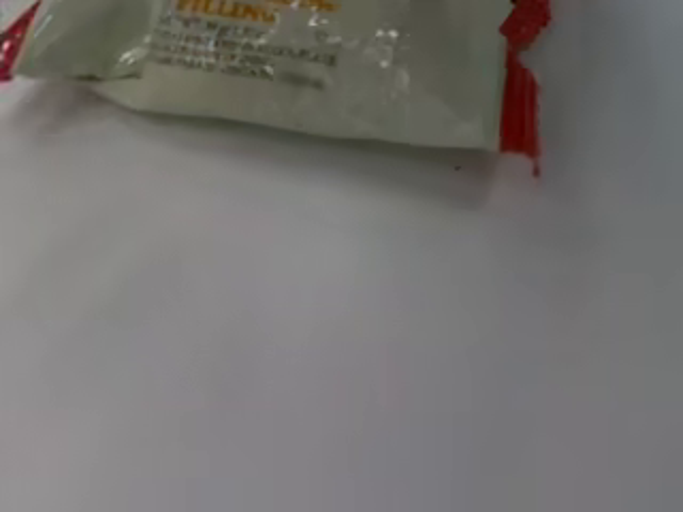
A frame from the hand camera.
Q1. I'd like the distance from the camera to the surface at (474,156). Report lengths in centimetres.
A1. Roughly 28.6 cm.

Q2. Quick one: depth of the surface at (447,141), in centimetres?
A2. Roughly 27.1 cm.

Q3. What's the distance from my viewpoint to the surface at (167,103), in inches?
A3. Roughly 11.7 in.

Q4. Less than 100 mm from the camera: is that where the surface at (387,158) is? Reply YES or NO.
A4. NO.

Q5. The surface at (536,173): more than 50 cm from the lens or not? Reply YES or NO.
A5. NO.

